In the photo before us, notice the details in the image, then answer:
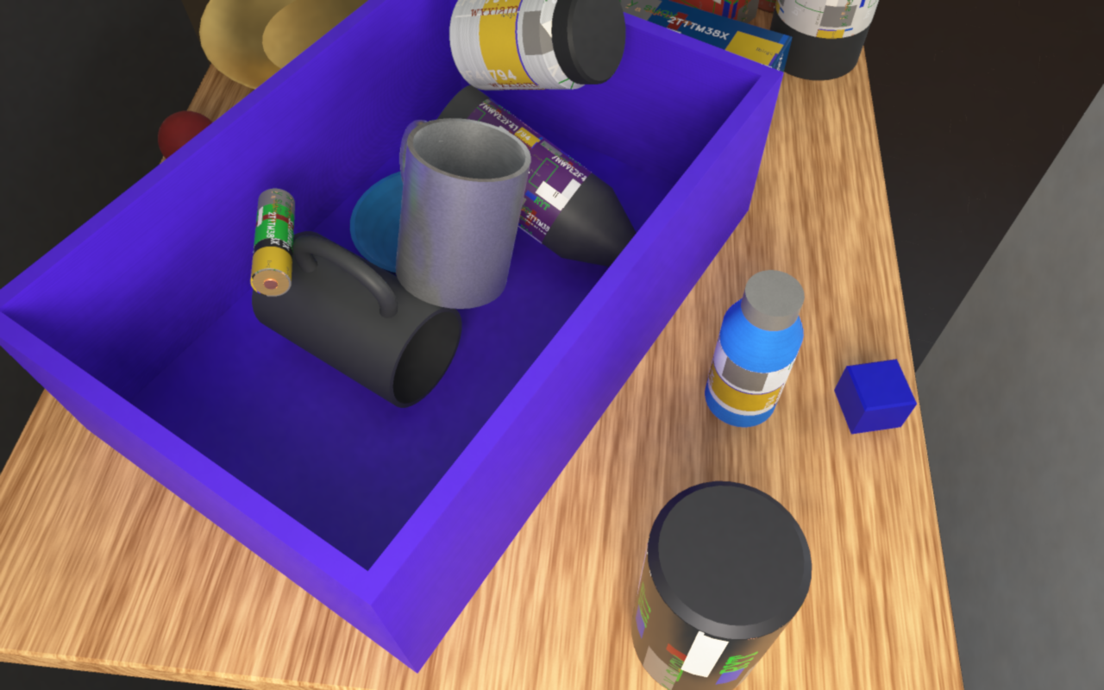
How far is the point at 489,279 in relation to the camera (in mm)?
476

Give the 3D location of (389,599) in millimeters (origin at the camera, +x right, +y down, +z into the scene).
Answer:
(-67, 104, 343)

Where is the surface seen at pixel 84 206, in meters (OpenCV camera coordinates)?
(-0.448, -0.133, 0.800)

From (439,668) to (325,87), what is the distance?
36.1cm

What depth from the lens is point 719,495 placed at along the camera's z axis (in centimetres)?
34.9

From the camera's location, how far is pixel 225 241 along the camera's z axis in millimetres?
525

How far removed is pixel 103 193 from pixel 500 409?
2.111 feet

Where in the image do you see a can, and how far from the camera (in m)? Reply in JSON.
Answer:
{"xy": [718, 586], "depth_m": 0.328}

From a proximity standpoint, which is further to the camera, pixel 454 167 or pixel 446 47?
pixel 446 47

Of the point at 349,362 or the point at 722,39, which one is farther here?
the point at 722,39

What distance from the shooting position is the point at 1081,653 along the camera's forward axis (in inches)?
34.00

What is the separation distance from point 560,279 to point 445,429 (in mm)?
133

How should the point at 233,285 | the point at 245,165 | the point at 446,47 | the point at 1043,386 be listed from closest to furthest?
the point at 245,165, the point at 233,285, the point at 446,47, the point at 1043,386

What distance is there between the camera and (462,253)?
45.5 cm

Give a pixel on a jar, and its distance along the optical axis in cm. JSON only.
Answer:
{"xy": [536, 42], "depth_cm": 47.9}

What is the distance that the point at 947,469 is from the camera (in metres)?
1.24

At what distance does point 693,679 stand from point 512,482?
4.89 inches

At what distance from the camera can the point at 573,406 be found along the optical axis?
1.466 feet

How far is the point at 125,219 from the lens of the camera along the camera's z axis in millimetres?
453
